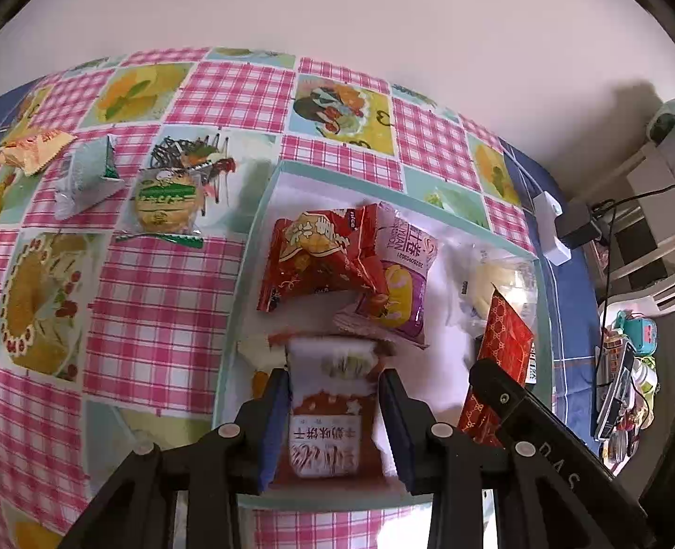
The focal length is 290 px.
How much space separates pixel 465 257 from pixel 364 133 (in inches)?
6.66

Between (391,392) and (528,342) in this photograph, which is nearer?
(391,392)

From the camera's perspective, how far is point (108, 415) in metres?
0.13

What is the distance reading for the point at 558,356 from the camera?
276 millimetres

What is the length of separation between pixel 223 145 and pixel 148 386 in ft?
0.68

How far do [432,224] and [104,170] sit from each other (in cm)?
28.4

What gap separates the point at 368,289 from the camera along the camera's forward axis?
161 millimetres

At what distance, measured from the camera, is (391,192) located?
226 mm

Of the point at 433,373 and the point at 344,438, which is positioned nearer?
the point at 344,438

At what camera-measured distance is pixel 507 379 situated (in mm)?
122

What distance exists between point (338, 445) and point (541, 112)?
1.876 ft

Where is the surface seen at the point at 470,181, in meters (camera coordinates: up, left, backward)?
(0.120, -0.167, -0.325)

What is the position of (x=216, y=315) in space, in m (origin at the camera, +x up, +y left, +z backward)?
(-0.026, 0.080, -0.177)

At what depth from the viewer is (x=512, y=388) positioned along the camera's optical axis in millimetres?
115

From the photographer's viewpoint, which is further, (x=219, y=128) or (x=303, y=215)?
(x=219, y=128)

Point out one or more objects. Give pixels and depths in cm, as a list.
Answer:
- brown-and-white biscuit packet (326,431): 9.3 cm

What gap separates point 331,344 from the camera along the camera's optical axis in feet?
0.35

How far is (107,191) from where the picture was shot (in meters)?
0.17
